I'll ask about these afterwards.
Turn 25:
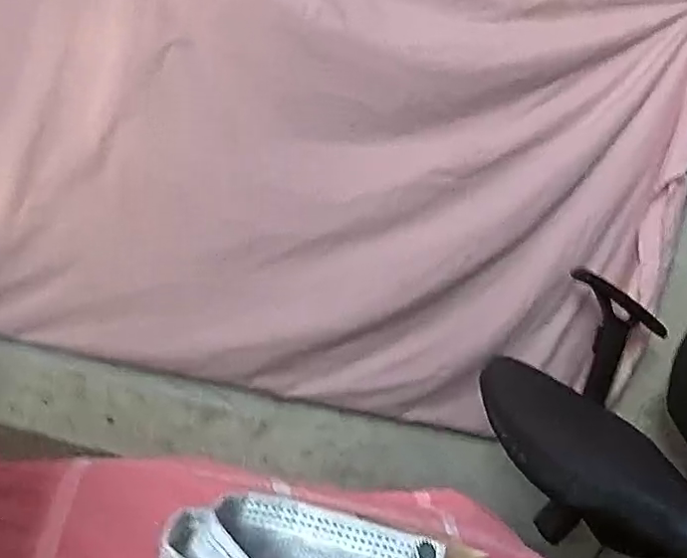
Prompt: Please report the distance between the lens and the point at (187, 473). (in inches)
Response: 11.1 inches.

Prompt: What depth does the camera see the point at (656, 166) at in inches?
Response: 45.5 inches.

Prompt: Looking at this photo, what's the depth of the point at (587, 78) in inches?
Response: 44.8 inches.

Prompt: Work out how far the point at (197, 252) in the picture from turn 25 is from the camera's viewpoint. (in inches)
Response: 41.4 inches.

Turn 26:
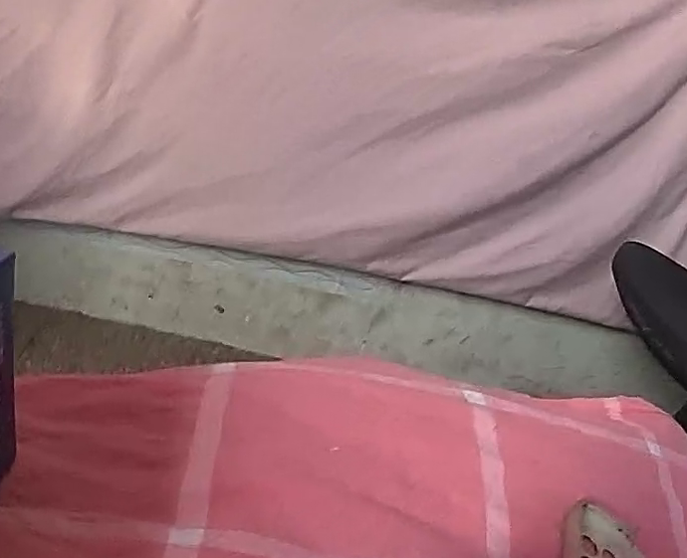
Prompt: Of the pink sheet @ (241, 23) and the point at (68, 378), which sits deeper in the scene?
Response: The pink sheet @ (241, 23).

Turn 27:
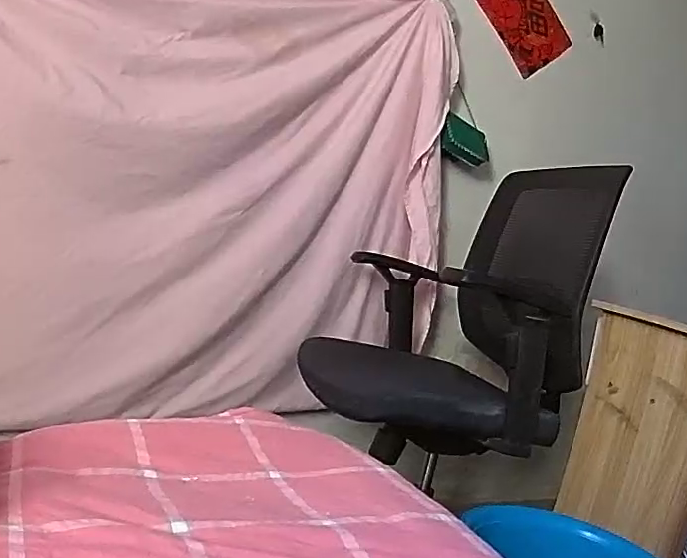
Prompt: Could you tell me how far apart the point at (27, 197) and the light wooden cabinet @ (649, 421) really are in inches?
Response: 48.8 inches.

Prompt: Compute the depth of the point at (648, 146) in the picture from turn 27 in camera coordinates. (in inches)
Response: 83.4 inches.

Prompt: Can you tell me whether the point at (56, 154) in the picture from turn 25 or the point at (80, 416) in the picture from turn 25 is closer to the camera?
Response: The point at (56, 154) in the picture from turn 25.

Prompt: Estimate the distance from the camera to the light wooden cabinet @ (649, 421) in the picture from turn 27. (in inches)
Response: 34.9 inches.

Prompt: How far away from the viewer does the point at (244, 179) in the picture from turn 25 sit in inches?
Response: 41.4 inches.

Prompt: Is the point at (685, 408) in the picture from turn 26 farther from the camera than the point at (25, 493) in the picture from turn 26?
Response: Yes.

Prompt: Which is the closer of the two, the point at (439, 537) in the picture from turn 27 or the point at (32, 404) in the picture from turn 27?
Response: The point at (439, 537) in the picture from turn 27.

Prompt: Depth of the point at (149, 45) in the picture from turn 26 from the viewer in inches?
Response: 35.7 inches.

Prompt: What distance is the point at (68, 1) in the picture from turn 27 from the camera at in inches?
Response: 46.5 inches.

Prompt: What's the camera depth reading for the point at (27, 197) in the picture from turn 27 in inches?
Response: 45.8 inches.

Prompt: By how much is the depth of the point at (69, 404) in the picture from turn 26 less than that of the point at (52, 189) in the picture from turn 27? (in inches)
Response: 39.3 inches.

